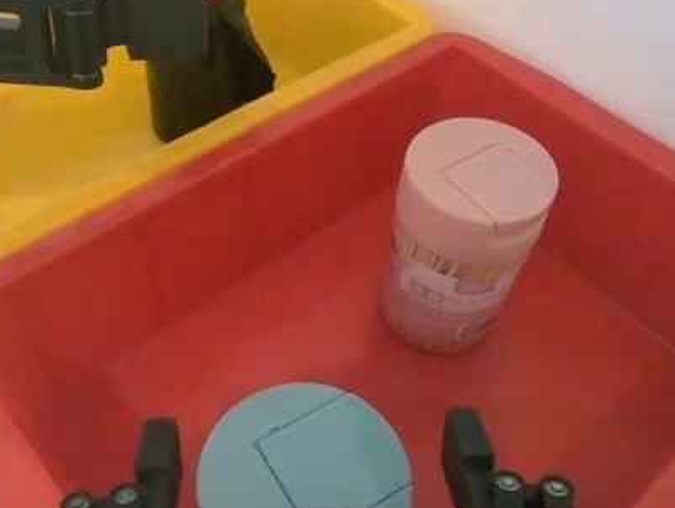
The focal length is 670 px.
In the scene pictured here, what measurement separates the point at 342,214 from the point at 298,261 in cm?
3.2

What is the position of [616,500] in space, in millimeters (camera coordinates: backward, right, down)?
(-229, 95, 84)

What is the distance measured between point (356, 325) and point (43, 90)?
212 millimetres

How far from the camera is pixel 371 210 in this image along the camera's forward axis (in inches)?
12.24

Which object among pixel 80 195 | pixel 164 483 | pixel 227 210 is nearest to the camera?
pixel 164 483

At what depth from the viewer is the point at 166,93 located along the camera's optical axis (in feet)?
1.000

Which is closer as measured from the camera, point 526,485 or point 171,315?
point 526,485

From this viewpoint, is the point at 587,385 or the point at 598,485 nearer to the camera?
the point at 598,485

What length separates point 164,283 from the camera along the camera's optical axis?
244 mm

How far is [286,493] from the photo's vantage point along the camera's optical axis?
14.5 centimetres

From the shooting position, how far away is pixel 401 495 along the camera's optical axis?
147 mm

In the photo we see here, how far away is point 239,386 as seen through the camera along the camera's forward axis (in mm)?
250

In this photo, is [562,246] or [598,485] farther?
[562,246]

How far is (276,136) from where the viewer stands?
242mm

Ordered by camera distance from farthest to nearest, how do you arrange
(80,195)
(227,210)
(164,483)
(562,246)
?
(562,246) > (227,210) > (80,195) > (164,483)

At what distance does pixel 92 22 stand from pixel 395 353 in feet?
0.570

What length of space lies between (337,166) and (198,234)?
6.9 cm

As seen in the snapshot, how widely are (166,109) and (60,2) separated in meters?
0.189

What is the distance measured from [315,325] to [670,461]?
0.137m

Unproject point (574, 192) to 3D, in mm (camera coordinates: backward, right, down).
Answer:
(-276, 95, -24)

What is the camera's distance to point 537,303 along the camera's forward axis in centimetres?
28.4

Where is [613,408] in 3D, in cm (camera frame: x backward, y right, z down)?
(-25.4, 10.3, 5.8)

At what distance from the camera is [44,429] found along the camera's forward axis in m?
0.231
